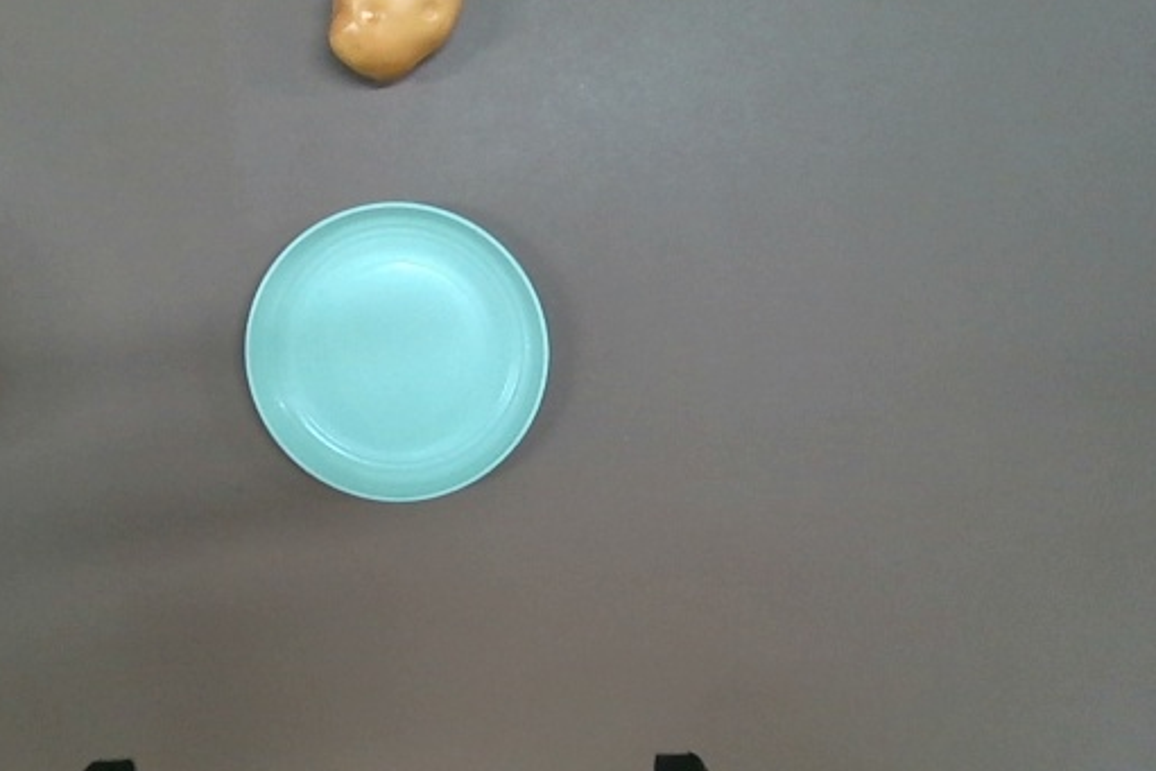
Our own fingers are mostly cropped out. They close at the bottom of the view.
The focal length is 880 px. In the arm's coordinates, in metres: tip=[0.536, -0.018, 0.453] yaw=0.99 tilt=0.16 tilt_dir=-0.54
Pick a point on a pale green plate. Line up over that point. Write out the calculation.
Pale green plate: pixel (399, 351)
Where the gripper would land: (442, 337)
Gap right in the image ≈ -0.029 m
Gap up in the image ≈ -0.010 m
Image right, in the arm's axes = (cos(yaw), sin(yaw)) = (cos(0.99), sin(0.99)) = (0.549, 0.836)
Image up, in the arm's axes = (-sin(yaw), cos(yaw)) = (-0.836, 0.549)
Move = gap right × image right + gap up × image up = -0.029 × (0.549, 0.836) + (-0.010) × (-0.836, 0.549) = (-0.008, -0.030) m
Goal = tip + move = (0.536, -0.018) + (-0.008, -0.030) = (0.528, -0.048) m
Distance to move = √((-0.008)² + (-0.030)²) = 0.031 m
Lined up to begin with (within 0.02 m)? 0.031 ≥ 0.02, so no
